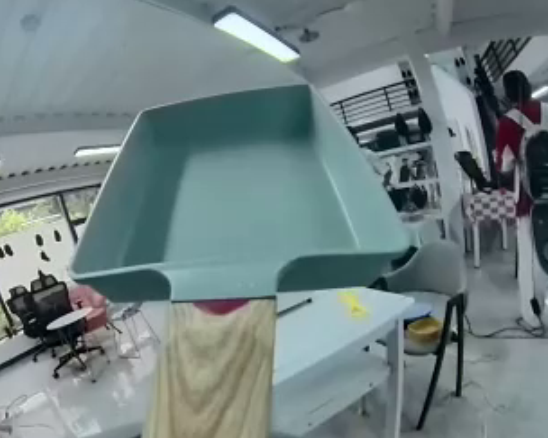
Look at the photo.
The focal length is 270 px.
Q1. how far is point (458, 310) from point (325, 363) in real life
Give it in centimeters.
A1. 89.2 centimeters

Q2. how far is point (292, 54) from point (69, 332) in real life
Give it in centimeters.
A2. 367.7 centimeters

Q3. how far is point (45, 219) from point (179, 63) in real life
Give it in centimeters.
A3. 369.7 centimeters

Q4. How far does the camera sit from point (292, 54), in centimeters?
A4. 277.1 centimeters

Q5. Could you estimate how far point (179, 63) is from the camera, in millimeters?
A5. 2822 millimeters

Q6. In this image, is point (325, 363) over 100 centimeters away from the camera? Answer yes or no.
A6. no

